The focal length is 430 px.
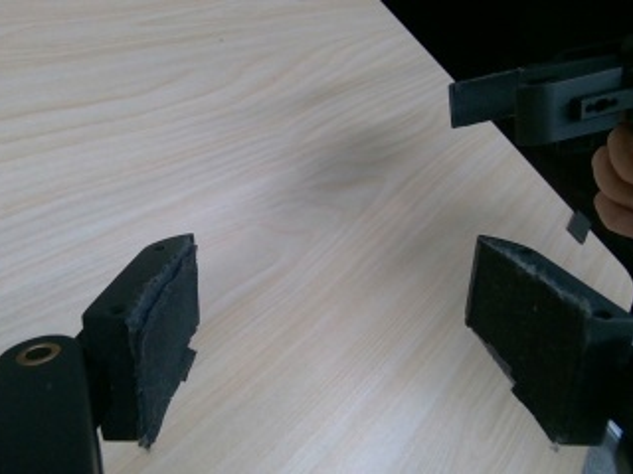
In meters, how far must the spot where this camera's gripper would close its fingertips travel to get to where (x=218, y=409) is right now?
0.121

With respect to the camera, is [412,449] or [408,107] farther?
[408,107]

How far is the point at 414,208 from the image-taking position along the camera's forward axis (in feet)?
1.108

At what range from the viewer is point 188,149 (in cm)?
26.1

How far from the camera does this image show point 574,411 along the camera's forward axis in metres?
0.072

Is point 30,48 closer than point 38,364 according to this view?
No

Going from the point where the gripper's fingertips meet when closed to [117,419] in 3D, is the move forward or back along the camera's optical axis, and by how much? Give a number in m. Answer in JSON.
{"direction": "back", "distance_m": 0.044}

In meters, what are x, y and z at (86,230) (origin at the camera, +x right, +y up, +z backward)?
(-0.114, 0.003, -0.206)

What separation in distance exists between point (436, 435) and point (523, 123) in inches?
6.86

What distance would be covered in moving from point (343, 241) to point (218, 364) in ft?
0.386

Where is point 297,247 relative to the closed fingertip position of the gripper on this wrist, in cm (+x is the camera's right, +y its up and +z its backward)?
(-1.6, 0.1, -15.1)

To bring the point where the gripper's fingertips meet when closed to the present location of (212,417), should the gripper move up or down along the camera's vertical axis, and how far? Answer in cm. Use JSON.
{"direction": "down", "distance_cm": 7.5}

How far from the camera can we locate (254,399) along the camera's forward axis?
0.207 m

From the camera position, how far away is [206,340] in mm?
210

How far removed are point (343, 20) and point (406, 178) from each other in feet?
0.621

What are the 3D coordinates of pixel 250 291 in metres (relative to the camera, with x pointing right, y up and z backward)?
(-0.037, -0.030, -0.235)

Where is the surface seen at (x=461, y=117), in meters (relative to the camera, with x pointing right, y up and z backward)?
(0.079, 0.065, -0.237)

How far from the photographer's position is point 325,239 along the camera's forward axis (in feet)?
0.913

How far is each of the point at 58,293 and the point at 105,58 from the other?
159 mm

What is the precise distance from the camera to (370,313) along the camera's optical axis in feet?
0.878

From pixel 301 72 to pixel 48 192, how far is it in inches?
8.76

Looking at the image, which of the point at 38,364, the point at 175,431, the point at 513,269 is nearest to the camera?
the point at 38,364

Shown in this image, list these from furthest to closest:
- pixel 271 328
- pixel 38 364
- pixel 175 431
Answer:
pixel 271 328 > pixel 175 431 > pixel 38 364

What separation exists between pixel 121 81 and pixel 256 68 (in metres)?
0.106

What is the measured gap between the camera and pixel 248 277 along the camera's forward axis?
23.8 cm

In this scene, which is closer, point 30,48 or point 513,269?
point 513,269

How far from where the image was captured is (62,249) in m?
0.197
